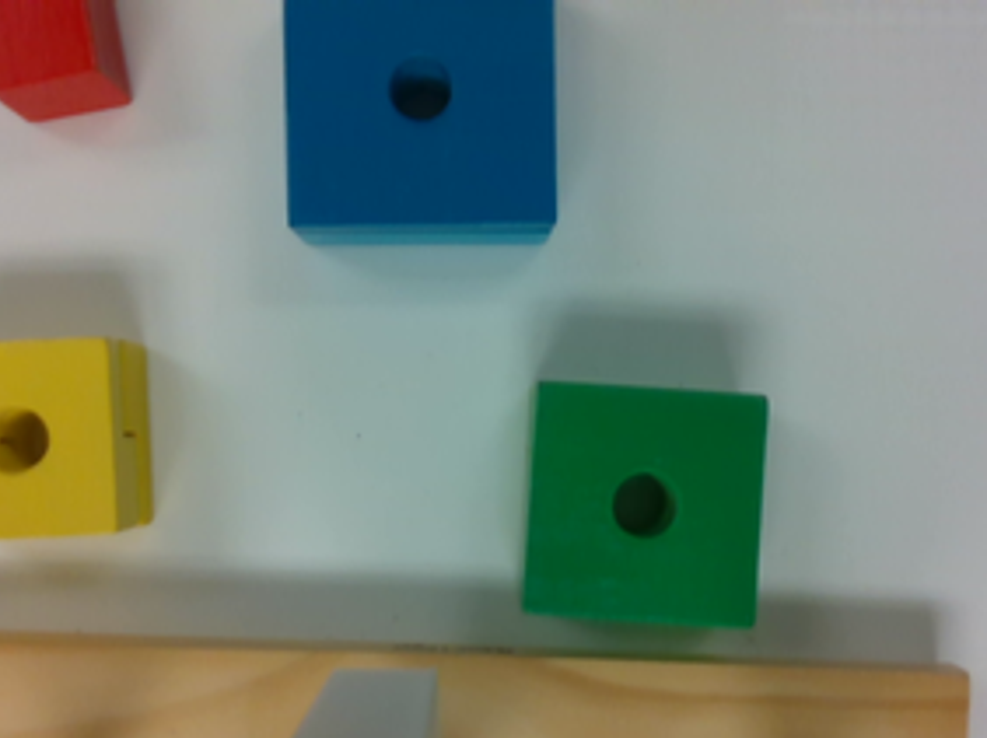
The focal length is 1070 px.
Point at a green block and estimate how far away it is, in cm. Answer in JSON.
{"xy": [649, 477], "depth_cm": 28.4}
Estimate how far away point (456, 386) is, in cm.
30.2
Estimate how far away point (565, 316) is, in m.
0.303
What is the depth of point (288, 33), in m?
0.272
